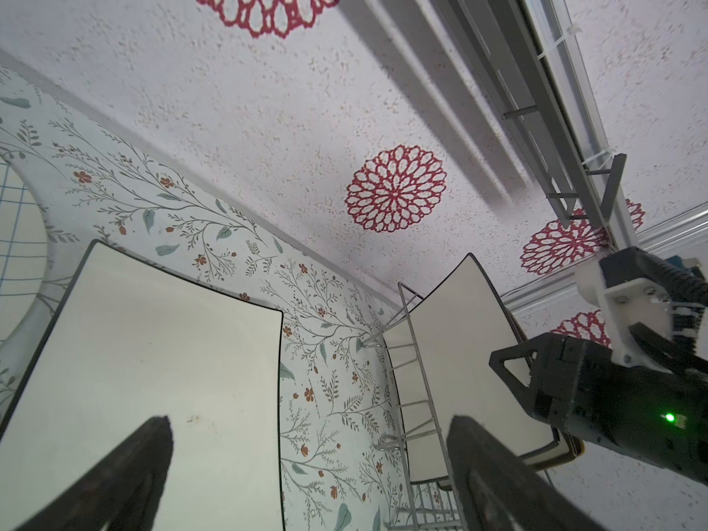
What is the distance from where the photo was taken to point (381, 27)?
35.3cm

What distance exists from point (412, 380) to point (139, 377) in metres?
0.36

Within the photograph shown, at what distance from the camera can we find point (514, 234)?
656mm

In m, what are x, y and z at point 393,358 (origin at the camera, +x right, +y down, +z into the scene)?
(0.061, 0.146, 0.514)

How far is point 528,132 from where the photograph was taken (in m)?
0.35

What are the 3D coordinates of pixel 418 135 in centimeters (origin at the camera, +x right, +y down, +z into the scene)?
(9.2, -18.1, 46.2)

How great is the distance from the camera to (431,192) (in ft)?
1.79

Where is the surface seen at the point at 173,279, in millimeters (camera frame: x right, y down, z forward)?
(-200, 15, 302)

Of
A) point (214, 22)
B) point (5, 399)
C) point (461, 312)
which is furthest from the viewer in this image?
point (461, 312)

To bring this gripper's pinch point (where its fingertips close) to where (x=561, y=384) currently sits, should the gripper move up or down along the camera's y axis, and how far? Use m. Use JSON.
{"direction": "down", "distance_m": 0.032}

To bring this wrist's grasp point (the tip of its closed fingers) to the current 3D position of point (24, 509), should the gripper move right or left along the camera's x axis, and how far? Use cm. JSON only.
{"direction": "left", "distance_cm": 18.7}

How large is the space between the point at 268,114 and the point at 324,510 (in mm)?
458

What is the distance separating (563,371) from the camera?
0.814ft

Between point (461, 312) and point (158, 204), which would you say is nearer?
point (158, 204)

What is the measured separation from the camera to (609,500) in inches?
23.44

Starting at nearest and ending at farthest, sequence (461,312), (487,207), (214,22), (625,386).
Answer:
(625,386)
(214,22)
(461,312)
(487,207)

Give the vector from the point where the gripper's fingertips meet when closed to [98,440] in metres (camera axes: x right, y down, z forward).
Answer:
(-0.175, 0.073, 0.103)

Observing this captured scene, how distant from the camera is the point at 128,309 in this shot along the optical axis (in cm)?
25.3

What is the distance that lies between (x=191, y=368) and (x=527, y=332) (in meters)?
0.76

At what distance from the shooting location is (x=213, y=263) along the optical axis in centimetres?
35.7

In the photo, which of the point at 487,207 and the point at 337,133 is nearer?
the point at 337,133

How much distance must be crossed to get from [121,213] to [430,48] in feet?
1.32

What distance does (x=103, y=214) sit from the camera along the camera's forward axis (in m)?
0.27

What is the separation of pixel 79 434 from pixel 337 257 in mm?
475

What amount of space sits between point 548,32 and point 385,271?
1.431 ft

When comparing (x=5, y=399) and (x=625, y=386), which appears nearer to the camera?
(x=5, y=399)

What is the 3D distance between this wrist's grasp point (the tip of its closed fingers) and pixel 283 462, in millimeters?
268
